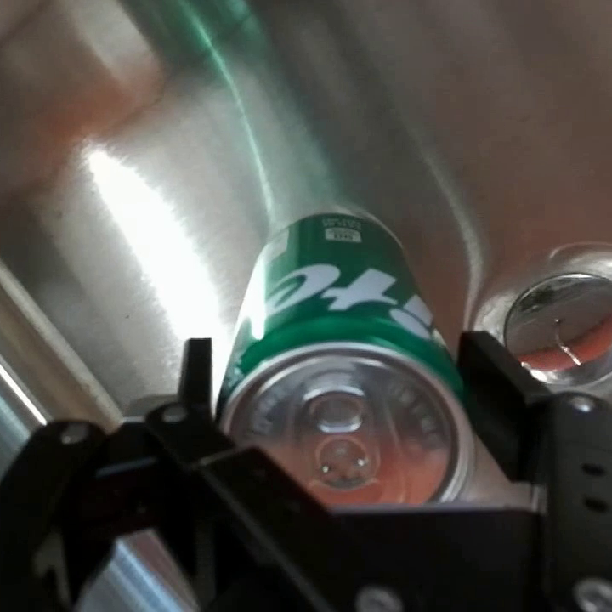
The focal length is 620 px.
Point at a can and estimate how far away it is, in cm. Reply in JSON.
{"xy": [341, 393], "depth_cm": 12.8}
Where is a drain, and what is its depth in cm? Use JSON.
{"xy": [571, 320], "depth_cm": 21.9}
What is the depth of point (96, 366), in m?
0.239
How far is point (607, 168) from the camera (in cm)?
19.7
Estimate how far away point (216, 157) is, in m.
0.211
